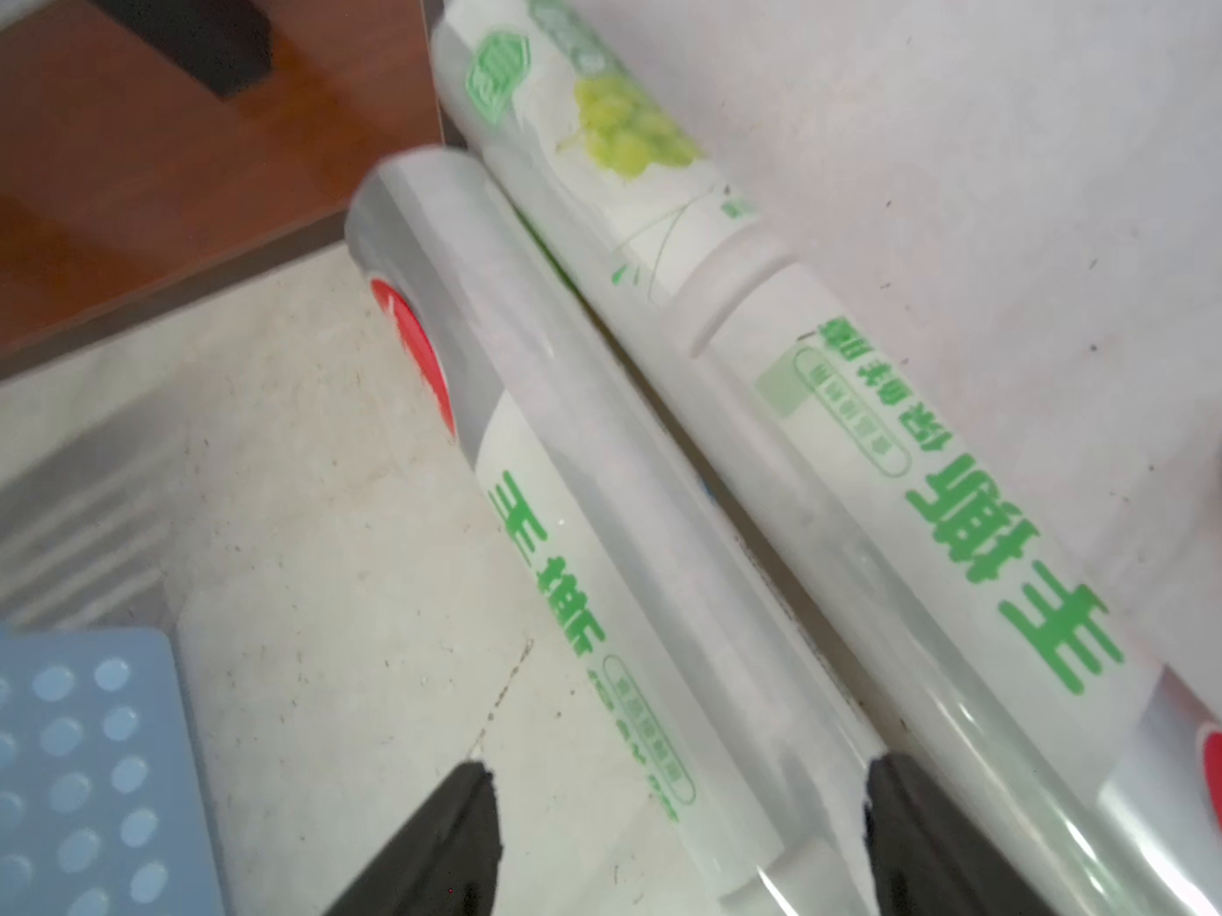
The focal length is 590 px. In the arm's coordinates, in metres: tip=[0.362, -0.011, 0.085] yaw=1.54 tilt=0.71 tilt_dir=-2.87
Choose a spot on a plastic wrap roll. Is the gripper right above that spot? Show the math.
Plastic wrap roll: pixel (749, 740)
Going straight down, the gripper lands at: (711, 751)
Error right in the picture ≈ 0.008 m
Error up in the picture ≈ 0.002 m
Picture right, in the arm's axes = (cos(yaw), sin(yaw)) = (cos(1.54), sin(1.54)) = (0.031, 1.000)
Picture up, in the arm's axes = (-sin(yaw), cos(yaw)) = (-1.000, 0.031)
Move = error right * picture right + error up * picture up = 0.008 * (0.031, 1.000) + 0.002 * (-1.000, 0.031) = (-0.002, 0.008) m
New position = tip + move = (0.362, -0.011) + (-0.002, 0.008) = (0.360, -0.003) m
Length of the move = sqrt((-0.002)^2 + 0.008^2) = 0.008 m
Lined up (within 0.02 m)? 0.008 < 0.02, so yes
